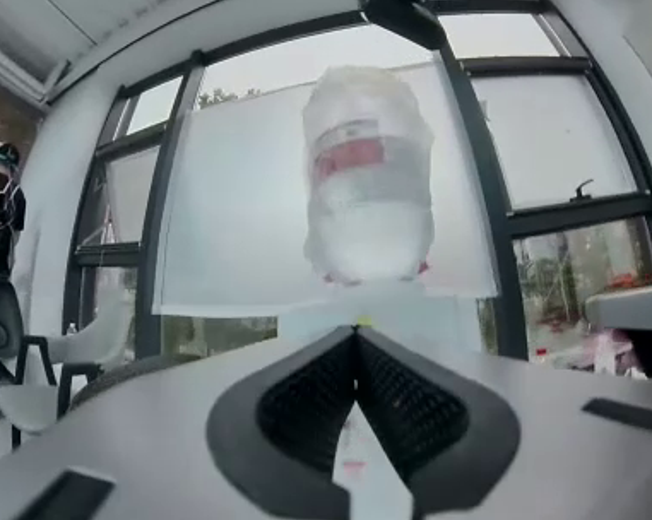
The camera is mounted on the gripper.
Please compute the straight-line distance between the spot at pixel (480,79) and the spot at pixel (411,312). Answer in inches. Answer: 50.9 in
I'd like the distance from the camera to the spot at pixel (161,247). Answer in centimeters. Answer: 134.1 cm
